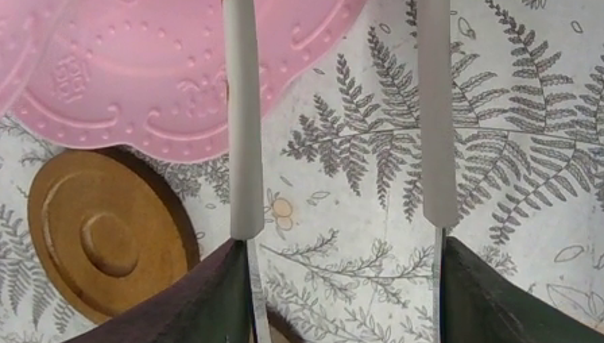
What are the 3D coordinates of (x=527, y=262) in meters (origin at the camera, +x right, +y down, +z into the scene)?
(0.094, 0.038, 0.235)

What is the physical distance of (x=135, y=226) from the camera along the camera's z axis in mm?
315

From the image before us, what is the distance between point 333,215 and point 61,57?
0.514ft

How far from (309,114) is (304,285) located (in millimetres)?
87

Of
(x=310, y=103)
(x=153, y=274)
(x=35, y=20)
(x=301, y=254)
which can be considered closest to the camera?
(x=35, y=20)

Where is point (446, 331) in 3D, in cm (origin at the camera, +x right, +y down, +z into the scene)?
(3.4, 3.8, 13.5)

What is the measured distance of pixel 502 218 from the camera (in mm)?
234

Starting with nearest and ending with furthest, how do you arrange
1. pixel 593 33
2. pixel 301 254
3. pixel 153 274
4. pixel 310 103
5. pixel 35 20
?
pixel 35 20 < pixel 593 33 < pixel 310 103 < pixel 301 254 < pixel 153 274

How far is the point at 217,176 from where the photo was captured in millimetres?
290

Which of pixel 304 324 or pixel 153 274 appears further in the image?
pixel 153 274

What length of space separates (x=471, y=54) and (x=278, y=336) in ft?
0.55

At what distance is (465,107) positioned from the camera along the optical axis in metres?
0.23

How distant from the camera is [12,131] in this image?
0.34 meters

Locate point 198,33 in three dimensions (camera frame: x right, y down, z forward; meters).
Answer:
(-0.045, -0.061, 0.264)

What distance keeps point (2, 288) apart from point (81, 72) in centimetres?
18.3

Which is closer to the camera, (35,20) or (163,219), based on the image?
(35,20)

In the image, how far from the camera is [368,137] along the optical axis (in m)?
0.25

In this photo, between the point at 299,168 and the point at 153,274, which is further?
the point at 153,274

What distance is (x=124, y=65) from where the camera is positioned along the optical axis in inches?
11.25

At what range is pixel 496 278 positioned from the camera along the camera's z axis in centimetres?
10.9

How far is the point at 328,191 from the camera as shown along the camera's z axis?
266 millimetres

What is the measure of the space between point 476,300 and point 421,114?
0.281ft

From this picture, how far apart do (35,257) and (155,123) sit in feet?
0.50
